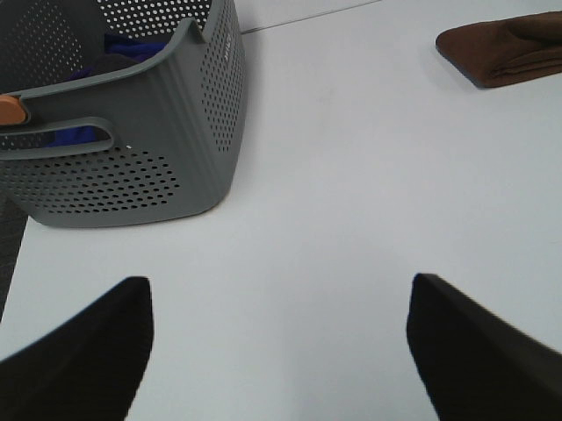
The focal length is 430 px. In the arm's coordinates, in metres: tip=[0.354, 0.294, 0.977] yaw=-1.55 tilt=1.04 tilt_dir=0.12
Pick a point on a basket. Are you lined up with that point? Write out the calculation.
Basket: pixel (150, 166)
Spot straight below the gripper: below the picture
Gap right in the picture ≈ -0.136 m
Gap up in the picture ≈ 0.206 m
Picture right, in the arm's axes = (cos(yaw), sin(yaw)) = (cos(-1.55), sin(-1.55)) = (0.021, -1.000)
Picture up, in the arm's axes = (-sin(yaw), cos(yaw)) = (1.000, 0.021)
Move = gap right · picture right + gap up · picture up = -0.136 · (0.021, -1.000) + 0.206 · (1.000, 0.021) = (0.203, 0.140) m
Goal = tip + move = (0.354, 0.294) + (0.203, 0.140) = (0.557, 0.434) m
Distance to move = √(0.203² + 0.140²) = 0.247 m
Lined up (within 0.02 m)? 0.247 ≥ 0.02, so no
